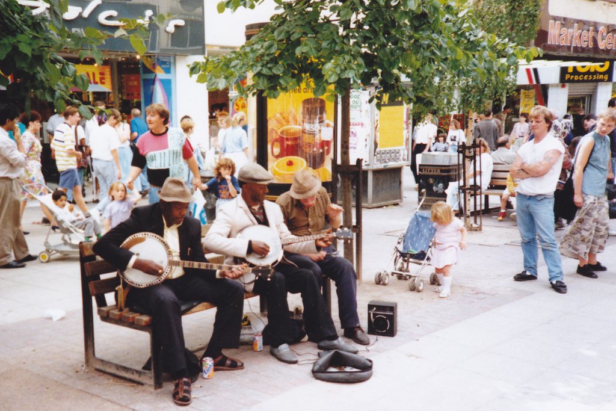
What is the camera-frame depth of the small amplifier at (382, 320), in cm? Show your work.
Opposite edges: (382, 300), (382, 336)
True span across the view ≈ 30.2 cm
Span in the image = 336 - 300 = 36 px
Focal length ≈ 710 px
Distance = focal length · true span / span in the image = 710 · 30.2 / 36 = 595.6 cm
